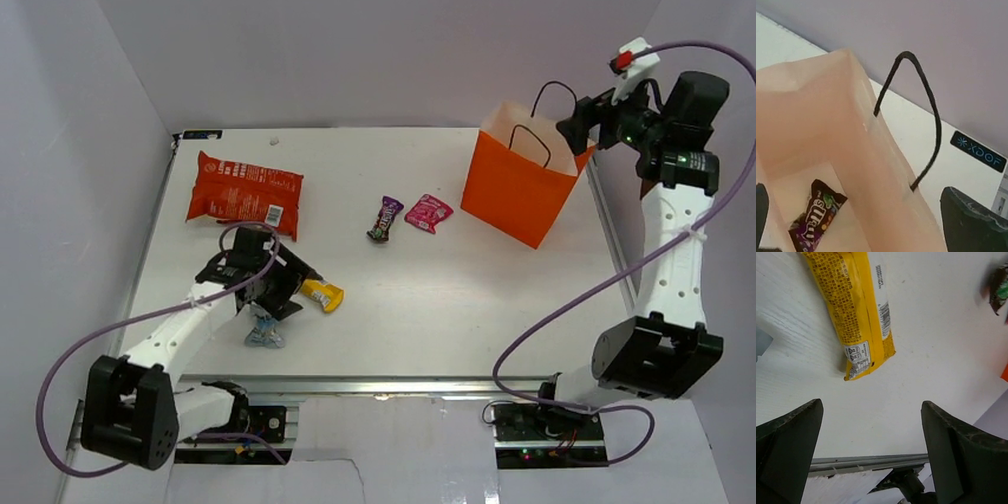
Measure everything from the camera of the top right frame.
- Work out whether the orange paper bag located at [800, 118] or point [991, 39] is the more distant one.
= point [991, 39]
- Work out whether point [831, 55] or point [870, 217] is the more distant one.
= point [870, 217]
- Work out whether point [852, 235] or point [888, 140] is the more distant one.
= point [852, 235]
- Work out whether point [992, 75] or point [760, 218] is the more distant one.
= point [992, 75]
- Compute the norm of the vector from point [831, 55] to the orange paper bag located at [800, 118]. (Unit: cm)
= 8.8
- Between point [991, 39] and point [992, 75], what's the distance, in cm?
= 6.3
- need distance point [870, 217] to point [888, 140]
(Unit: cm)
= 21.1
